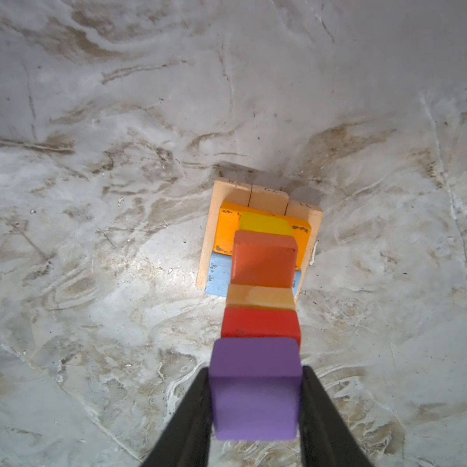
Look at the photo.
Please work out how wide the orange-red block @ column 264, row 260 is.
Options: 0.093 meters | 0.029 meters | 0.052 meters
0.029 meters
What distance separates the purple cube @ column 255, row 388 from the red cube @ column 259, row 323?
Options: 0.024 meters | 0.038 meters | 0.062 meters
0.024 meters
